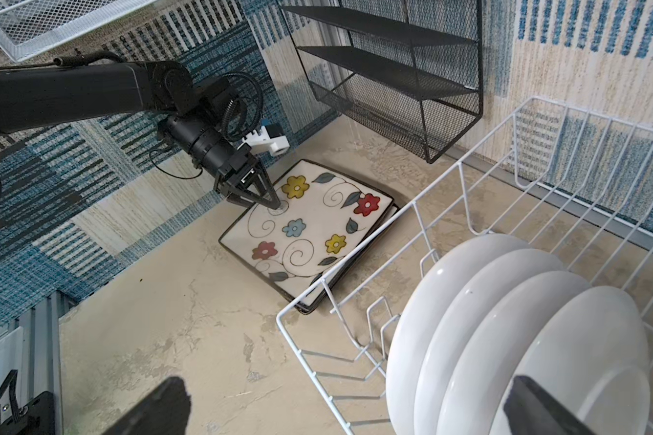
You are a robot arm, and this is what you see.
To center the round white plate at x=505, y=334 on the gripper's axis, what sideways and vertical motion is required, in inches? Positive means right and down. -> 4.1, 3.0
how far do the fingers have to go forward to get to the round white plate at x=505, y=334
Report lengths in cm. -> 9.5
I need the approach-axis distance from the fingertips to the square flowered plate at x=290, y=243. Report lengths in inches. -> 15.2
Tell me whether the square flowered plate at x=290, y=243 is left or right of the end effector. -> left
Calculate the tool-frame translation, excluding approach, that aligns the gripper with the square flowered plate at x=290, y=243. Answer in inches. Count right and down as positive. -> -3.4, 7.5
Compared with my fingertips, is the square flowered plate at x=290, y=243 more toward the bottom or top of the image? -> top
